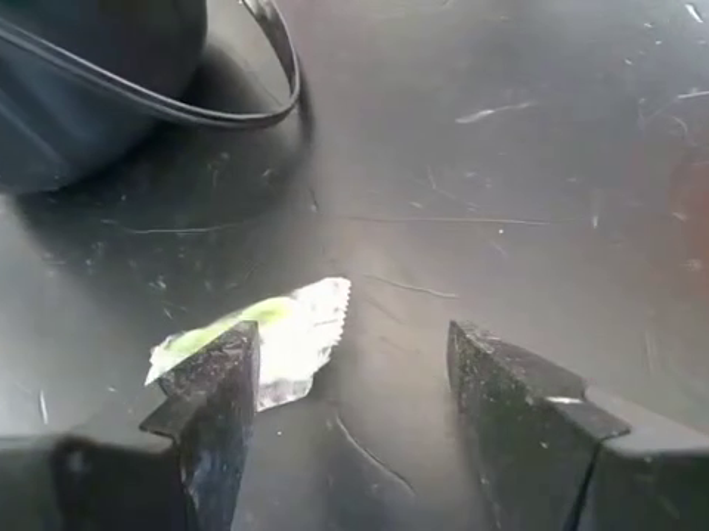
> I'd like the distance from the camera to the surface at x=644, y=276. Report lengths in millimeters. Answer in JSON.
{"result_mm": 140}
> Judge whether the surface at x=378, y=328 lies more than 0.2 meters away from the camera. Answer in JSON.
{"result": false}
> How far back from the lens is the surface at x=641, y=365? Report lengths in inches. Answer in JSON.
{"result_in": 5.1}
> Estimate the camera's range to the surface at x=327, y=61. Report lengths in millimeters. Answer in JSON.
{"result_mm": 210}
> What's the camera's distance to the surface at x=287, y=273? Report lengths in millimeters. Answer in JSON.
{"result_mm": 163}
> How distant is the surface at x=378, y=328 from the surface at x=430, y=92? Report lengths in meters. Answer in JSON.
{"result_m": 0.098}
